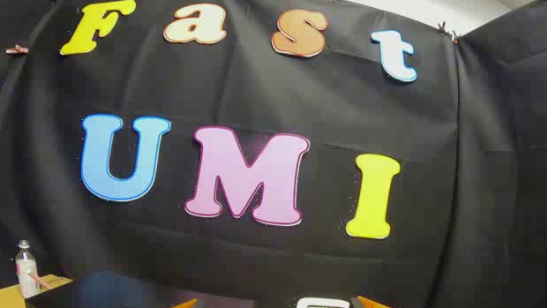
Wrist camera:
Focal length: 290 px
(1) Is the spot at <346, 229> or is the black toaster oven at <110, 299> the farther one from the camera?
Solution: The spot at <346, 229>
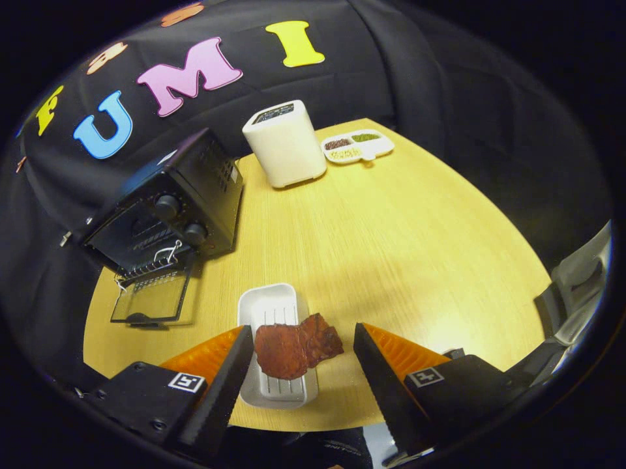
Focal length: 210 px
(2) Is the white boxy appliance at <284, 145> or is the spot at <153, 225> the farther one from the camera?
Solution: The spot at <153, 225>
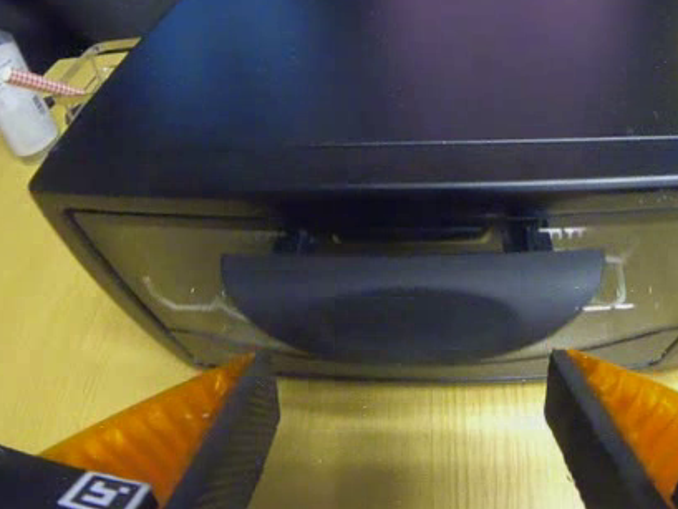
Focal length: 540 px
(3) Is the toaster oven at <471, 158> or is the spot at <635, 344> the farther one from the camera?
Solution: The spot at <635, 344>
